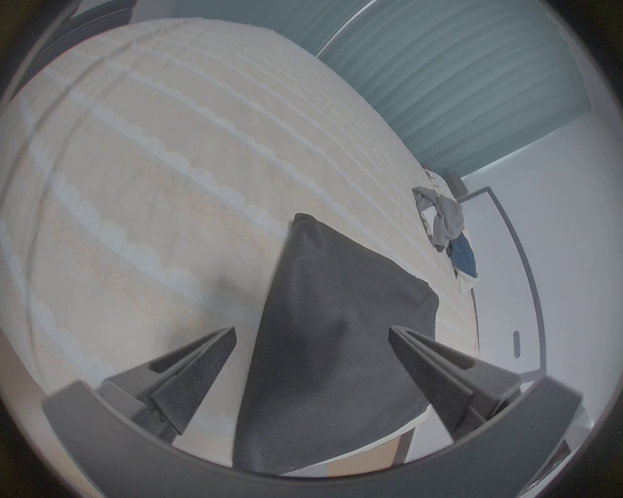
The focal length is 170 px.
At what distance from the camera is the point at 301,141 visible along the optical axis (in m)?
0.21

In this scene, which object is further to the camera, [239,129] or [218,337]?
[239,129]

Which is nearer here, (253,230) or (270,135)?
(253,230)

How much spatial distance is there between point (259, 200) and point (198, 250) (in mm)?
70

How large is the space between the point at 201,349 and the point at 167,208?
0.10 m

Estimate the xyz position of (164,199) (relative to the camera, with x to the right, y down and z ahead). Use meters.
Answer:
(-0.106, -0.036, 0.095)

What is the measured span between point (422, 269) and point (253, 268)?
1.202ft

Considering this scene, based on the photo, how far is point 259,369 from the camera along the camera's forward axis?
0.319 ft

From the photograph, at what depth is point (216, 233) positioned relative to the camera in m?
0.11

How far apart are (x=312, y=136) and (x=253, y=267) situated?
0.23 meters

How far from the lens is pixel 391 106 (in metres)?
1.01

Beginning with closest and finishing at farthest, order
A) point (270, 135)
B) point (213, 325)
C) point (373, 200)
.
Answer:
point (213, 325), point (270, 135), point (373, 200)

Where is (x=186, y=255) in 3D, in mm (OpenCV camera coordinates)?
(-83, 4, 96)

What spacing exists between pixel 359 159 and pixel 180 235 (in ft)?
1.09

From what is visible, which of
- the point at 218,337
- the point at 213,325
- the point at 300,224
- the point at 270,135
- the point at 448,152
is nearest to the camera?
the point at 218,337

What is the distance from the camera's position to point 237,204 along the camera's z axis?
13.1cm

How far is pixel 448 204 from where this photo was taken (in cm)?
44.8

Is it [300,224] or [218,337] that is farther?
[300,224]

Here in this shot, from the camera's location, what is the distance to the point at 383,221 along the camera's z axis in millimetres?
280

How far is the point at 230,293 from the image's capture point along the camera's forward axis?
107 millimetres

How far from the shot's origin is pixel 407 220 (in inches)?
14.46

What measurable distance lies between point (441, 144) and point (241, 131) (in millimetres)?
1794

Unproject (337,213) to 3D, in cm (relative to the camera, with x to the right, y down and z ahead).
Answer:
(3.3, -4.4, 20.6)
